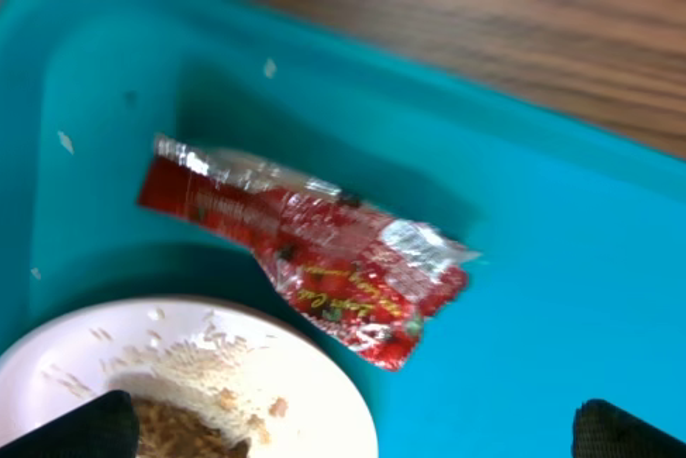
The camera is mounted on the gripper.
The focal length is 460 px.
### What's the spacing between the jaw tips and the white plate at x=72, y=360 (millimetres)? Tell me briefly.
176mm, roughly.

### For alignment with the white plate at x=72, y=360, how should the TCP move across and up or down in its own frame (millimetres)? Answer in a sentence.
The gripper should go 132mm left and 64mm down.

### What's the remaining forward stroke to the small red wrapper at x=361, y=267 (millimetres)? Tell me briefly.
86mm in the pointing direction.

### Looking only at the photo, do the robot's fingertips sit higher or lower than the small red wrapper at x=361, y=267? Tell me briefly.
The robot's fingertips are lower in the photo.

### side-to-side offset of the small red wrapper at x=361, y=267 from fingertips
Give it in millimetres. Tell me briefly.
About 2mm right.

